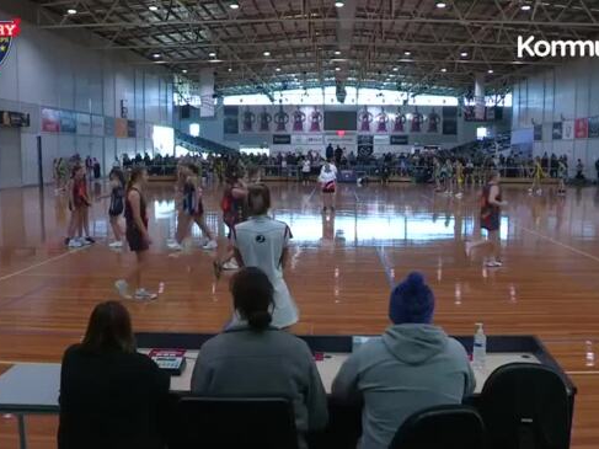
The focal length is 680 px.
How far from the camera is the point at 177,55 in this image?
44442 millimetres

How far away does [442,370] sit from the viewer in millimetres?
2612

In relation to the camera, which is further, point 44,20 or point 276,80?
point 276,80

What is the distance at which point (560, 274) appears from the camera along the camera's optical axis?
937 cm

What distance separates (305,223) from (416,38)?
27.7 m

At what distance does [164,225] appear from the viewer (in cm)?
1515

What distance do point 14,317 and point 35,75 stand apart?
2496 centimetres

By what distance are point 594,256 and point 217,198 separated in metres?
15.0

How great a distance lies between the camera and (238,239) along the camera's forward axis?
4963 millimetres

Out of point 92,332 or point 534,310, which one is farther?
point 534,310

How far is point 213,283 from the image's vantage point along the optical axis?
880 cm

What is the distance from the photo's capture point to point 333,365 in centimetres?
335

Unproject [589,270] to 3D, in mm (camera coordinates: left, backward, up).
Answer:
(-4237, -9725, -664)

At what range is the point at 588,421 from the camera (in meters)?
4.29

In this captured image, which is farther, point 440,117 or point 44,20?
point 440,117

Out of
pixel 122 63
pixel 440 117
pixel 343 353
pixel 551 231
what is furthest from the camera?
pixel 440 117

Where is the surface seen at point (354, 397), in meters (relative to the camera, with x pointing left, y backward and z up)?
(-0.23, -2.74, -0.70)

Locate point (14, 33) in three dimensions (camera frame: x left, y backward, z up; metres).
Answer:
(7.95, -19.10, 5.32)

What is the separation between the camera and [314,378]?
278cm

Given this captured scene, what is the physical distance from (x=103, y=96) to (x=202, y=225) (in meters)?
28.3

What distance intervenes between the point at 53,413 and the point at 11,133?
27.1 m

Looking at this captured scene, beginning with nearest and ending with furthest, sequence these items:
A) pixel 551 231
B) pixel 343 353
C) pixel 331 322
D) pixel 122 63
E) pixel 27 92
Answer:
1. pixel 343 353
2. pixel 331 322
3. pixel 551 231
4. pixel 27 92
5. pixel 122 63

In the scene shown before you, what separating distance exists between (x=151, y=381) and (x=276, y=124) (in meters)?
48.2
